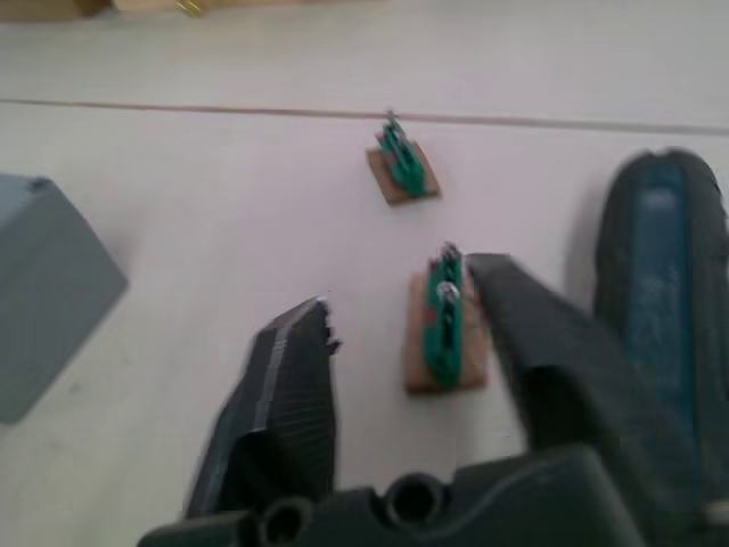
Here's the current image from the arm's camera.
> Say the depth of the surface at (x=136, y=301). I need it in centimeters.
15.2 cm
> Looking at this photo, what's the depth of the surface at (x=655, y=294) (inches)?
5.0 in
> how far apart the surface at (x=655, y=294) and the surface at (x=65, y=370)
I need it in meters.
0.180 m
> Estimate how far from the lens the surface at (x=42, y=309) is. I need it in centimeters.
14.3 cm
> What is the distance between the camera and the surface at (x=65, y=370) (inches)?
5.4 in
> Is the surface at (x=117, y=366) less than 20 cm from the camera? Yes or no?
yes
